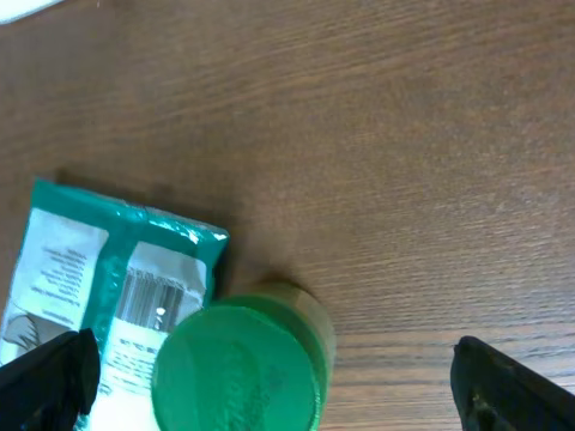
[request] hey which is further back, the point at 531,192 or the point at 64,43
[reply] the point at 64,43
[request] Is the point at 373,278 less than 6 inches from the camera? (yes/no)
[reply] no
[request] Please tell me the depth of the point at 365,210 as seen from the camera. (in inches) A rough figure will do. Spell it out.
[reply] nine inches
